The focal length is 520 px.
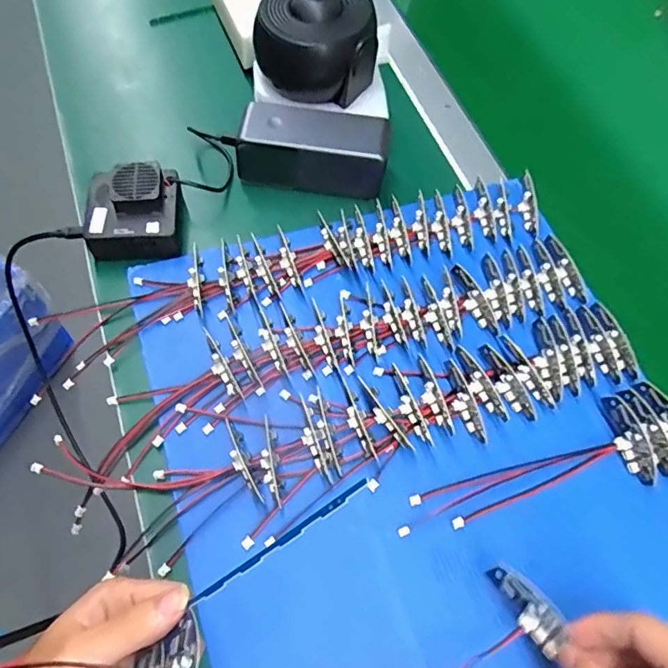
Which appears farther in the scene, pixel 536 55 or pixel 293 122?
pixel 536 55

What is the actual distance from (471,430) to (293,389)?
13.3cm

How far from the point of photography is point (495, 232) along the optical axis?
18.54 inches

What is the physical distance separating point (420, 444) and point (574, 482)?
10.8 centimetres

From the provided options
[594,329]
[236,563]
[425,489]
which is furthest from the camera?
[594,329]

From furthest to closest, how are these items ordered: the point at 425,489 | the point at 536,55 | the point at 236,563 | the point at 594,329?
the point at 536,55
the point at 594,329
the point at 425,489
the point at 236,563

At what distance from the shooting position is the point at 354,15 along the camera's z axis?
1.509 ft

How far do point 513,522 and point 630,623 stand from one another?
95 millimetres

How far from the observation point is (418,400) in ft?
1.287

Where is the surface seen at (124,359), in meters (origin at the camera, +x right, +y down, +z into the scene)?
(-0.168, 0.021, 0.397)

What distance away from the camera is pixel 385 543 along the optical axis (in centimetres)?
35.5

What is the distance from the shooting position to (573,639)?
11.89 inches

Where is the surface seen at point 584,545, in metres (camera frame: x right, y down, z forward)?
(0.167, 0.145, 0.378)

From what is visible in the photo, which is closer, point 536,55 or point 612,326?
point 612,326

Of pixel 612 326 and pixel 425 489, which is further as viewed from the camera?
pixel 612 326

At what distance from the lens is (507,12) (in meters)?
1.024

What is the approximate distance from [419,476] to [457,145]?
360 millimetres

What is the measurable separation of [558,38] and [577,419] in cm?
85.6

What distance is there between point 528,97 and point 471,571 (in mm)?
983

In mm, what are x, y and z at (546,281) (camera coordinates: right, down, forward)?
(169, -42, 456)

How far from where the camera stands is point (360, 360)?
411 millimetres

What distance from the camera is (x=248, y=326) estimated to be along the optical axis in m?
0.417

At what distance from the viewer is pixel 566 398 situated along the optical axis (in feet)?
1.348
